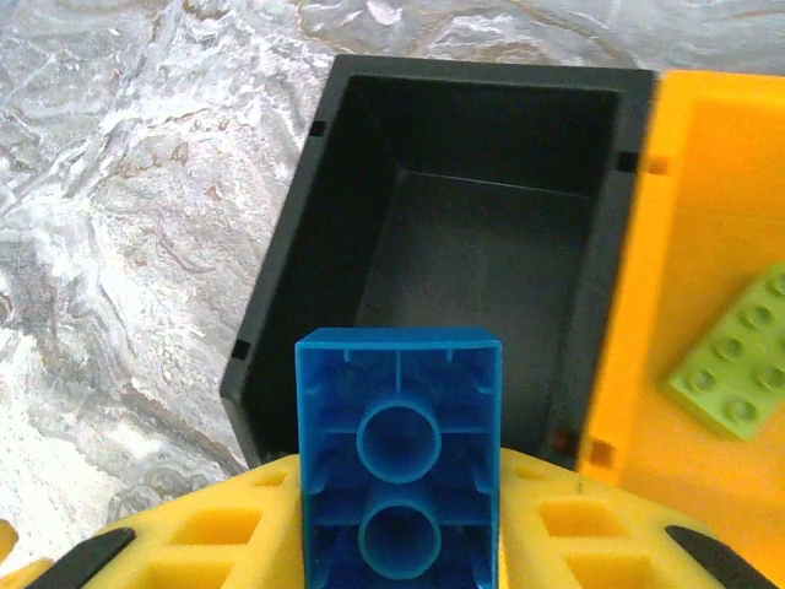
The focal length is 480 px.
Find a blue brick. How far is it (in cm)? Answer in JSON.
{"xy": [399, 405], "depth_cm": 7.3}
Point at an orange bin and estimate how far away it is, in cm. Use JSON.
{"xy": [707, 230], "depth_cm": 20.7}
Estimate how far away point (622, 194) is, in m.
0.149
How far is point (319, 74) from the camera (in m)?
0.295
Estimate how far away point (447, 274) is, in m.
0.238
